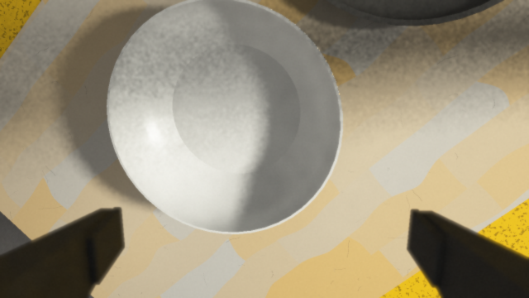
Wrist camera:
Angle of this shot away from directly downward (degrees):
19
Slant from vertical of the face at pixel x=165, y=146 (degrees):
53
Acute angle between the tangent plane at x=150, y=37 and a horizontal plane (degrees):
69
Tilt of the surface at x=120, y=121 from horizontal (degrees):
79
